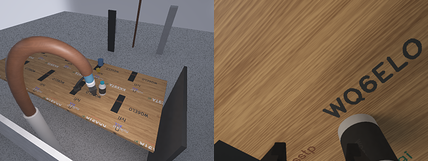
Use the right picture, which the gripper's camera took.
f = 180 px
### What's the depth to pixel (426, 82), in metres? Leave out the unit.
0.225

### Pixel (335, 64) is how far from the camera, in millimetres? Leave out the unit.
196

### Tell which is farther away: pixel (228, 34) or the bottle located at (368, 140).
bottle located at (368, 140)

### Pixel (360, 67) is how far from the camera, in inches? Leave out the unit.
7.9

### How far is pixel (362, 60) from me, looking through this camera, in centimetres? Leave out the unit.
19.8

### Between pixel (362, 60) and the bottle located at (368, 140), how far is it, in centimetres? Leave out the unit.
8.5

